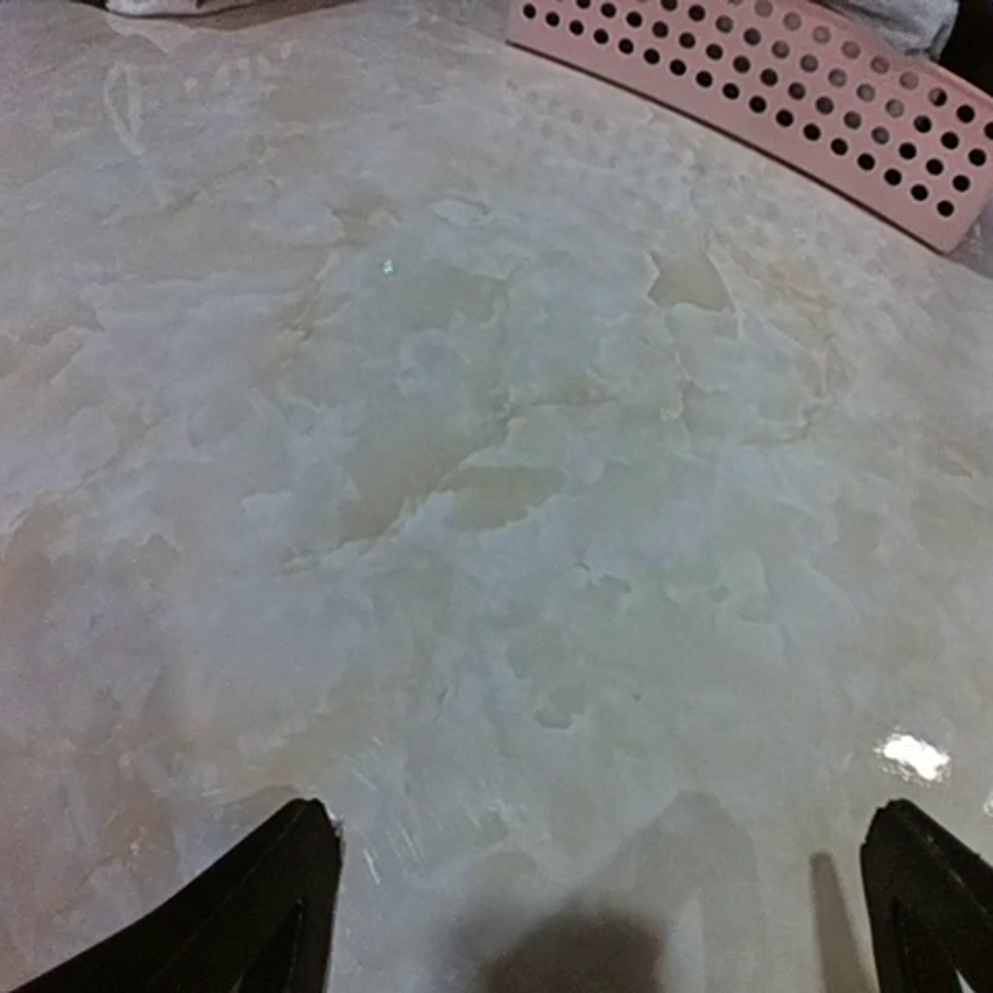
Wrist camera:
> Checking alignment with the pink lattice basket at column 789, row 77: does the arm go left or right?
right
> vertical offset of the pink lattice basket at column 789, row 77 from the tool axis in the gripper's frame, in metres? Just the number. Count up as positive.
0.142
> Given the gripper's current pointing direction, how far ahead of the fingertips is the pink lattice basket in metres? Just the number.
0.278
